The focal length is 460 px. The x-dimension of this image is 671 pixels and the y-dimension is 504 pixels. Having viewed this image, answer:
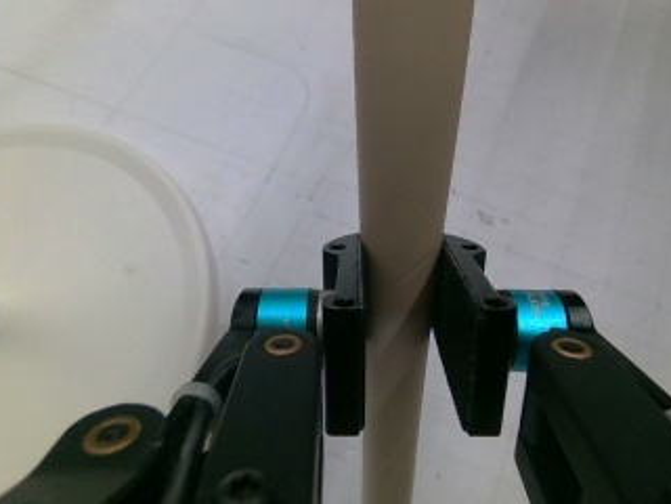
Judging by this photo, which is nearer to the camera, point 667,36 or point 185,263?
point 185,263

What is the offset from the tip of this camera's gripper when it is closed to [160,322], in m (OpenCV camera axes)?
(-0.091, 0.023, 0.089)

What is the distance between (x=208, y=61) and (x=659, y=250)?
266 millimetres

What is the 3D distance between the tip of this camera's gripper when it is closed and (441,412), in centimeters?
10.5

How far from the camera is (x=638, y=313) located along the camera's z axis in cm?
20.5

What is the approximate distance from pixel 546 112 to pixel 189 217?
19.9 centimetres

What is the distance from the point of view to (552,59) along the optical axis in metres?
0.263

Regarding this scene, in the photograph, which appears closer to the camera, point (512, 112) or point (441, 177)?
point (441, 177)

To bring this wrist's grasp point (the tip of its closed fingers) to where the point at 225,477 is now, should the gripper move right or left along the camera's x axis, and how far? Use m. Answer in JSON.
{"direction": "left", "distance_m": 0.026}

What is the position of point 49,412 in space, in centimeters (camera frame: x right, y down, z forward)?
(-11.6, 6.5, 18.9)

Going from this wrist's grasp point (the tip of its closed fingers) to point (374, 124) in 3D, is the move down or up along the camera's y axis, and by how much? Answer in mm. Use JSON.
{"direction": "up", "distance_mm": 28}

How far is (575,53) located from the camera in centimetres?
26.5

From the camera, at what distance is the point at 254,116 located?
255mm

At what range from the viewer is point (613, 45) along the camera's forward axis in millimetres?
266

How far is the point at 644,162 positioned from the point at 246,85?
0.734ft

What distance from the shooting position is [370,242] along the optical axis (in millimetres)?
89

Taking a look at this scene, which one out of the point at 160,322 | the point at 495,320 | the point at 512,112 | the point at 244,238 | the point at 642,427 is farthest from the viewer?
the point at 512,112

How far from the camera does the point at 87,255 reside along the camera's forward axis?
21.6 centimetres

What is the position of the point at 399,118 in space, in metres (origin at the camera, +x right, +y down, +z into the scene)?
(0.010, -0.021, 0.073)

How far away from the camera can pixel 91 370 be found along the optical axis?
195 mm

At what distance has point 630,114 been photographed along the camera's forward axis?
0.247 metres

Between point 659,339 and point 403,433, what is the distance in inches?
5.73

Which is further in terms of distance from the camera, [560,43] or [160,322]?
[560,43]

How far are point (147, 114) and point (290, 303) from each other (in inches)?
8.55

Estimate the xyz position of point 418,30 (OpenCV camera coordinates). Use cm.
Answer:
(1.2, -3.2, 6.5)

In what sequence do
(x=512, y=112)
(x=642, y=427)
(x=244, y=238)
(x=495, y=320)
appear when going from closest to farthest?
(x=642, y=427)
(x=495, y=320)
(x=244, y=238)
(x=512, y=112)
